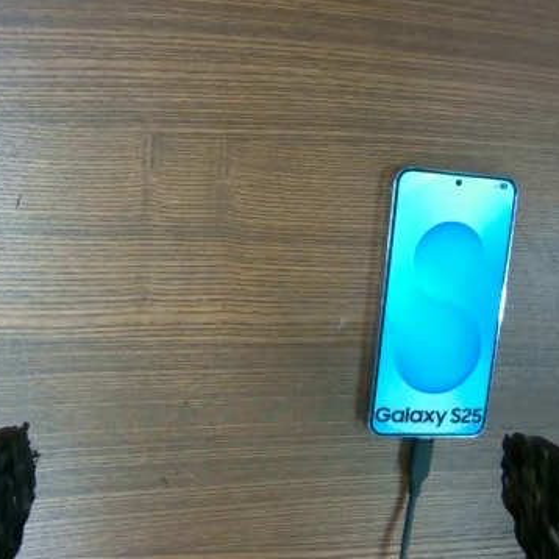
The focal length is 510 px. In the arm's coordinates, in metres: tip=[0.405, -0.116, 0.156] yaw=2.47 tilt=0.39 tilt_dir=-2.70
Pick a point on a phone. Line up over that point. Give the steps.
Phone: pixel (453, 208)
Spot straight below the gripper: (218, 309)
Error right in the image ≈ 0.122 m
Error up in the image ≈ 0.052 m
Image right, in the arm's axes = (cos(yaw), sin(yaw)) = (cos(2.47), sin(2.47)) = (-0.783, 0.622)
Image up, in the arm's axes = (-sin(yaw), cos(yaw)) = (-0.622, -0.783)
Move = error right * image right + error up * image up = 0.122 * (-0.783, 0.622) + 0.052 * (-0.622, -0.783) = (-0.128, 0.035) m
Goal = tip + move = (0.405, -0.116) + (-0.128, 0.035) = (0.277, -0.081) m
Length of the move = sqrt((-0.128)^2 + 0.035^2) = 0.133 m
Lined up before the move (within 0.02 m)? 0.133 >= 0.02, so no
